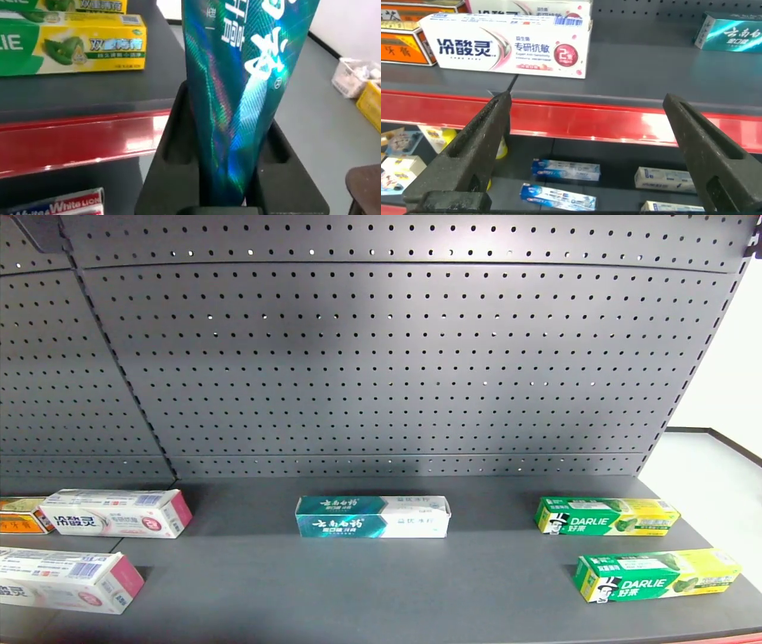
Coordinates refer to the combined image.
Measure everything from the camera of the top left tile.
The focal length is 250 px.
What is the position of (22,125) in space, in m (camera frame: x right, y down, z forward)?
(-0.127, 0.013, 0.195)

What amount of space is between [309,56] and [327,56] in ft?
0.586

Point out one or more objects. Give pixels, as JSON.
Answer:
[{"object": "held teal box", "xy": [257, 48]}]

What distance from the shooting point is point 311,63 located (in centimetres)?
219.3

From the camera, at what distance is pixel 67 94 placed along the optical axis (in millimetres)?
222

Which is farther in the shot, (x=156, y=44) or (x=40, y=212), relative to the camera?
(x=40, y=212)

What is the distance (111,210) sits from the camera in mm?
563

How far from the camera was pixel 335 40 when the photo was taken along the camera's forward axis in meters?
2.311

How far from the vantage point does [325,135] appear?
1564mm

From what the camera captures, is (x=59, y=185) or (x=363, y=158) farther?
(x=363, y=158)

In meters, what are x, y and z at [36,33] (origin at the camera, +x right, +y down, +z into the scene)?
(-0.128, -0.062, 0.211)

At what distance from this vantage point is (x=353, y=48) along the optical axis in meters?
2.123

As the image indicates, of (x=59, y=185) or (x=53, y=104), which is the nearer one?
(x=53, y=104)

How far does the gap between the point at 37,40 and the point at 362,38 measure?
2472mm

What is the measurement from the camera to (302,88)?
6.269 feet

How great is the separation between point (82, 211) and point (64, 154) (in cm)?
38.5

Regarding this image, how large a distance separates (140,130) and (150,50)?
4.47 inches

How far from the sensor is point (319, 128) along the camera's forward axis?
1.603m
